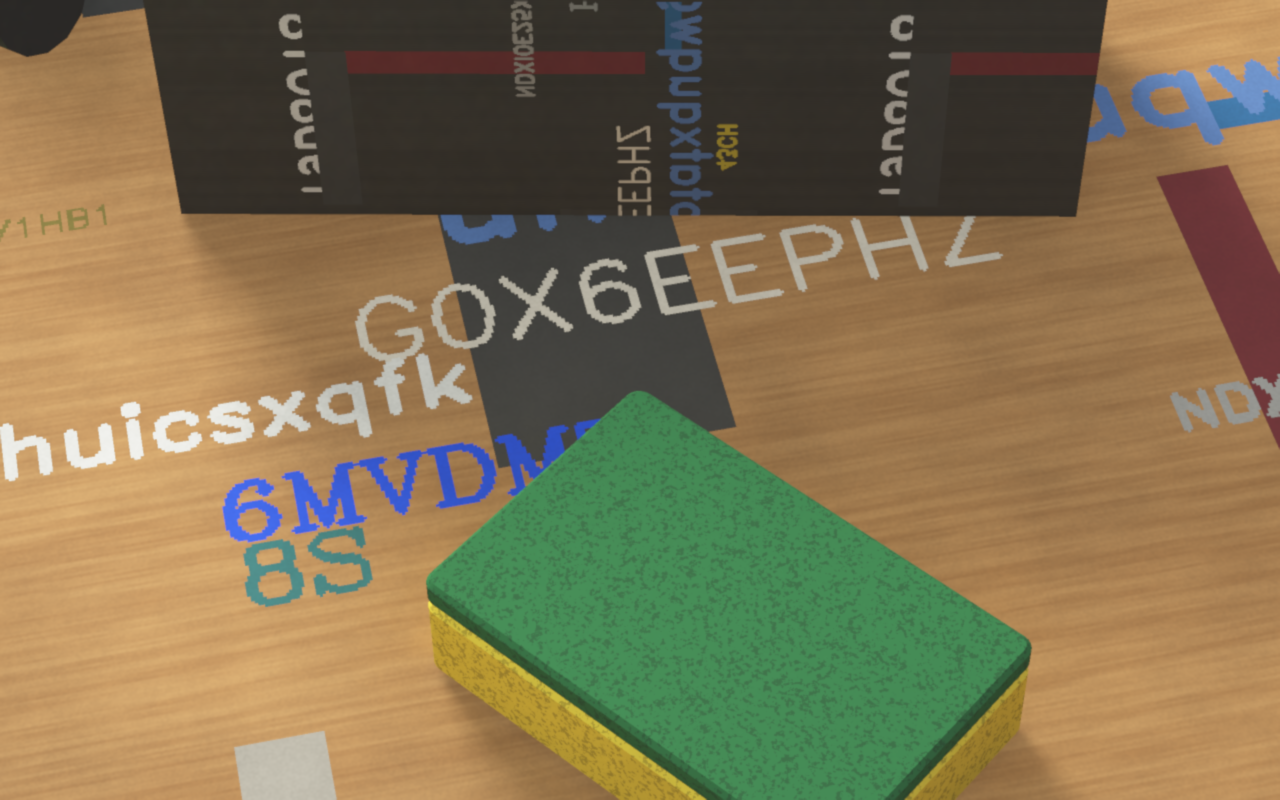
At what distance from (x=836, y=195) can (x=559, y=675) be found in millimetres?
150

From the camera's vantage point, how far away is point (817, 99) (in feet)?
2.062

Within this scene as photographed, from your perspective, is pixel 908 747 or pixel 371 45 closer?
pixel 908 747

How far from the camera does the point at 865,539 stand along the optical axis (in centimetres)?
56.6

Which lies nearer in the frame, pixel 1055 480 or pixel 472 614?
pixel 472 614

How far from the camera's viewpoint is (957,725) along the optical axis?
0.540 meters

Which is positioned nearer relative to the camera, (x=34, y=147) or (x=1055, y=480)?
(x=1055, y=480)

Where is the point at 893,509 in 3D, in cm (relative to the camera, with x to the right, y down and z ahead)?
(5.0, 2.2, 60.5)

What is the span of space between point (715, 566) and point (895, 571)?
0.108 ft

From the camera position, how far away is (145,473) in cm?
61.3

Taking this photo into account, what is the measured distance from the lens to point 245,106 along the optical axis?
0.632 meters

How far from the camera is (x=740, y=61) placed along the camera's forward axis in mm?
621

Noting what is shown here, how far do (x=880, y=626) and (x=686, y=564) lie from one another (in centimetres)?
3.8

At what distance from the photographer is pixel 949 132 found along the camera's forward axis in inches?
25.01

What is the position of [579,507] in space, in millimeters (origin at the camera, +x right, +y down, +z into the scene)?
(-11, 20, 571)

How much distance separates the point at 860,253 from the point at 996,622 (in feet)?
0.396

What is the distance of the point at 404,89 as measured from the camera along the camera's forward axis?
0.628 m

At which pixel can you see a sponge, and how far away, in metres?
(719, 631), 0.553 metres
